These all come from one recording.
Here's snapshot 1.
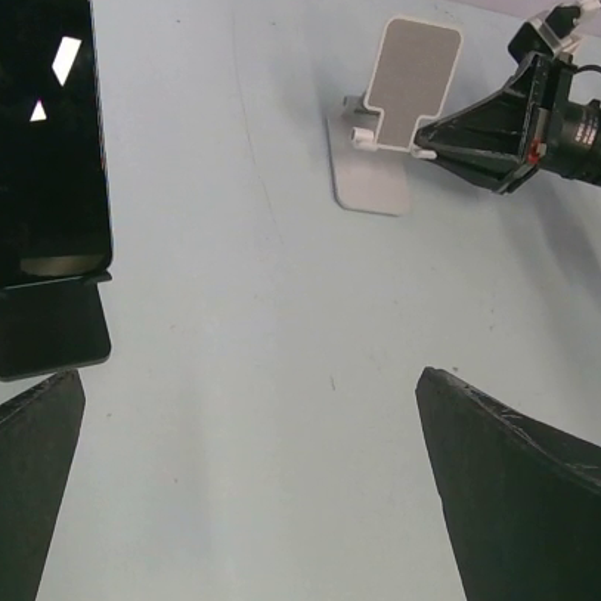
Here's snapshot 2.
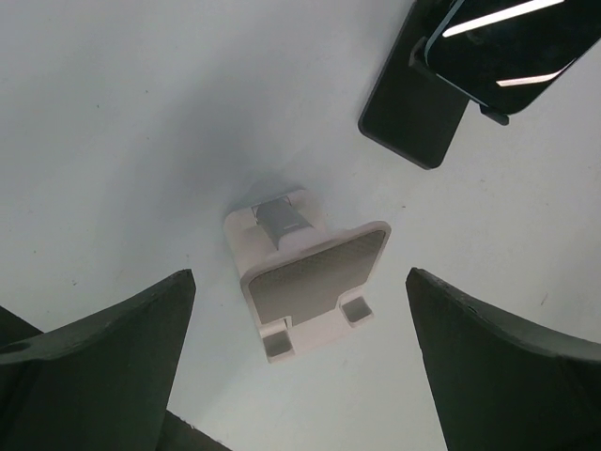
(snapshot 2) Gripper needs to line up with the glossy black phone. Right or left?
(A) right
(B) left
A
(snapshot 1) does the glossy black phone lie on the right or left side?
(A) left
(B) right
A
